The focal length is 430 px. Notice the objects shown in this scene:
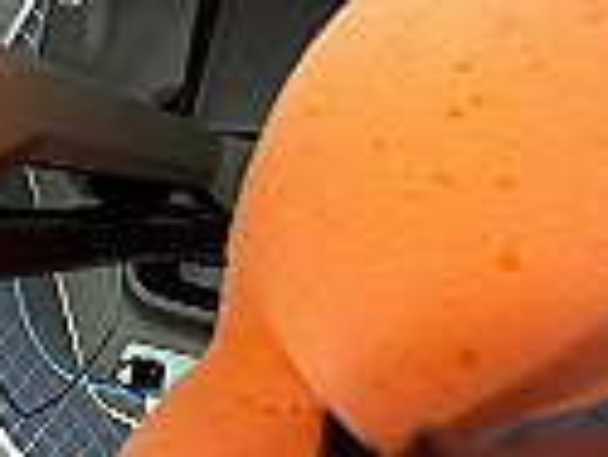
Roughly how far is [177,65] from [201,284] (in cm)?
24.2

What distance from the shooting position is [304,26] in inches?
18.26

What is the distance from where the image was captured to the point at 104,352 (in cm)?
45.0

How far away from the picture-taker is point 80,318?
18.31 inches

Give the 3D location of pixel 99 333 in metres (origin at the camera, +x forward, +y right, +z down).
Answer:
(0.456, -0.222, 0.114)

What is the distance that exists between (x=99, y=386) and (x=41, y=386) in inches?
24.17

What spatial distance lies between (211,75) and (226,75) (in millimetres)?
19

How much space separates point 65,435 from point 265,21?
877 mm

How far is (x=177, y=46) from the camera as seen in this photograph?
468 millimetres

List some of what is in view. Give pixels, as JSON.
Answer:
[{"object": "orange sponge", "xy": [483, 221]}]

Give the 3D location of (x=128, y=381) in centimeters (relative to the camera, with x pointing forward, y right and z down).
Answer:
(43.0, -18.0, 15.8)

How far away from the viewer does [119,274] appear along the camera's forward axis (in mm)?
452

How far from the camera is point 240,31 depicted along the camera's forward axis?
489 mm

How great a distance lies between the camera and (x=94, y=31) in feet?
1.657

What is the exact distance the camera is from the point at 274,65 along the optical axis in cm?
46.5
